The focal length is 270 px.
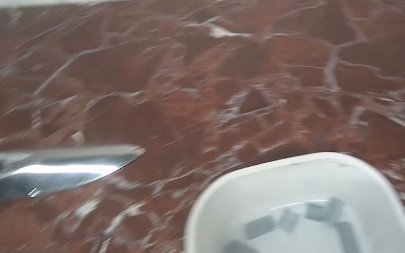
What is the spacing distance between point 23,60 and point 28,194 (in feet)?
0.787

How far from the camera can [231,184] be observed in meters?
0.222

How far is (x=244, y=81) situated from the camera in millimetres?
371

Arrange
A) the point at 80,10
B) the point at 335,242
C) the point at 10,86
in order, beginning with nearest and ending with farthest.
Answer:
the point at 335,242 → the point at 10,86 → the point at 80,10

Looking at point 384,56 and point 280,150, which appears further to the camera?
point 384,56

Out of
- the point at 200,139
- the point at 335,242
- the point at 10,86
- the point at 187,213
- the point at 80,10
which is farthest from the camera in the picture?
the point at 80,10

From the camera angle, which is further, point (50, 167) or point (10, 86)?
point (10, 86)

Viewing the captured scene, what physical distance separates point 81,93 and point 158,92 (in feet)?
0.366

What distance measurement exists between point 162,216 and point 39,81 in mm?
293

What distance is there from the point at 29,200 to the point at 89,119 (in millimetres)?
108

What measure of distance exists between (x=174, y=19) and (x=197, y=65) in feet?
0.386

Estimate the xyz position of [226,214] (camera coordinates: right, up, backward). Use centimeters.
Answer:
(2.3, -7.6, -24.6)

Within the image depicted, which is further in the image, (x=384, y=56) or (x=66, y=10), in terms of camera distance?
(x=66, y=10)

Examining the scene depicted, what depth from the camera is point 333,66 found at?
0.352 meters

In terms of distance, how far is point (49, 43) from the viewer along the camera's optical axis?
505mm

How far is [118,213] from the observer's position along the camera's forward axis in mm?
305

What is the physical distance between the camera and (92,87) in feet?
1.392

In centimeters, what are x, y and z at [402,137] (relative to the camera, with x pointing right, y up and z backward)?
(22.8, -1.1, -27.3)

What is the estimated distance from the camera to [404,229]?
0.181m

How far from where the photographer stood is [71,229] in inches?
12.14

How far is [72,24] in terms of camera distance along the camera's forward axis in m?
0.524

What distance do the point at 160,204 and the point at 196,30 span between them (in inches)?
10.71

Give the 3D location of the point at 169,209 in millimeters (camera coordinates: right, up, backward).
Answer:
(-32, -82, -293)
